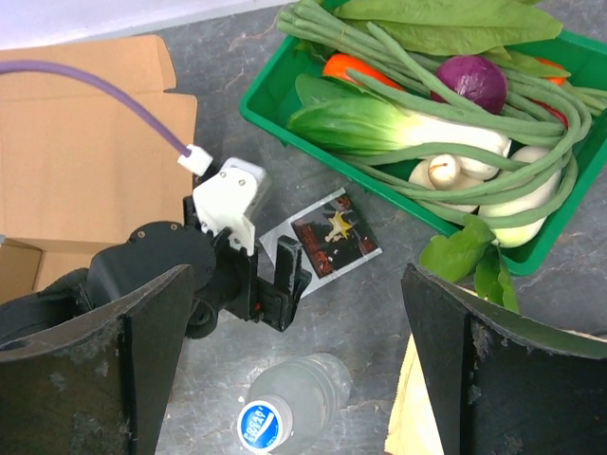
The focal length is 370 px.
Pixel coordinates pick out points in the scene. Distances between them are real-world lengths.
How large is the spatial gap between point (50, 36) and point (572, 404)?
85.2cm

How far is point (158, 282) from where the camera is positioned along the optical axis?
0.124 meters

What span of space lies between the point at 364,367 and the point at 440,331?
32.6 centimetres

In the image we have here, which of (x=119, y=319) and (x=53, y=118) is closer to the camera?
(x=119, y=319)

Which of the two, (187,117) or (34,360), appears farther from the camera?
(187,117)

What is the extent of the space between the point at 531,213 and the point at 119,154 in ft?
1.479

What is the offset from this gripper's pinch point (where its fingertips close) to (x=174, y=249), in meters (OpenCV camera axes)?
(-0.078, -0.005, 0.083)

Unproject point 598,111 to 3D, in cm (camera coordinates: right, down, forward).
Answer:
(30.4, -12.0, 37.6)

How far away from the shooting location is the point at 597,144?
354mm

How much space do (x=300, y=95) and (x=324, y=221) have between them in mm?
150

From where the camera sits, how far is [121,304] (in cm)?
10.2

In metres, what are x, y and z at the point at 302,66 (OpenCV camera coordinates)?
(0.000, -0.216, 0.494)

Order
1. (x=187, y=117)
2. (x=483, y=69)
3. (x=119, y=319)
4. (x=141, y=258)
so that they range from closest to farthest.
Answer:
(x=119, y=319)
(x=141, y=258)
(x=483, y=69)
(x=187, y=117)

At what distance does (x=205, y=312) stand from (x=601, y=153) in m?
0.388

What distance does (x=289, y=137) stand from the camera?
427 mm

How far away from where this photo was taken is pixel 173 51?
1.911 ft

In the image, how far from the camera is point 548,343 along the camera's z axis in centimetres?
7.1

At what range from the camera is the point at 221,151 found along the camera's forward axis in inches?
20.46

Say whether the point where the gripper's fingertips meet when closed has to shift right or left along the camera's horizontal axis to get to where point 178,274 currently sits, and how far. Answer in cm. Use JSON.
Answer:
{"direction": "left", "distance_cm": 4.3}

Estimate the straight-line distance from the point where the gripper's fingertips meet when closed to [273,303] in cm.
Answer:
20.9

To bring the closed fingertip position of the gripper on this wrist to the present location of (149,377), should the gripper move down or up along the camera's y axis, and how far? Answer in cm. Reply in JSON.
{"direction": "down", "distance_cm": 2.5}

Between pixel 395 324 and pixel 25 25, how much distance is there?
768mm

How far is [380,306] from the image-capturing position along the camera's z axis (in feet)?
1.383

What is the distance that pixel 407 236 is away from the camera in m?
0.432

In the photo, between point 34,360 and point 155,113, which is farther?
point 155,113

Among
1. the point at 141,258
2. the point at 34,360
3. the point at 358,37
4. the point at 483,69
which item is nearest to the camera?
the point at 34,360

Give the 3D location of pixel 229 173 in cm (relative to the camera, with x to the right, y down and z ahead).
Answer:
(-5.8, -4.3, 29.8)
